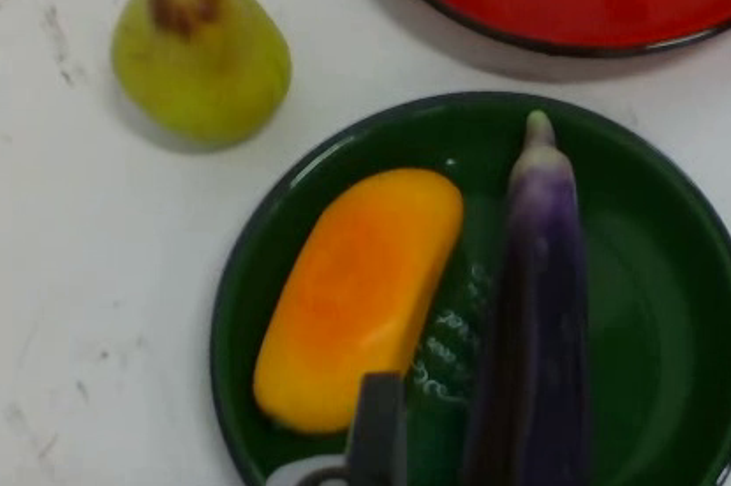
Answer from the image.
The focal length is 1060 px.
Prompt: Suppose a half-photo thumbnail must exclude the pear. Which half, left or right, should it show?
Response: right

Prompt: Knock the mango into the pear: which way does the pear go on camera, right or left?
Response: left

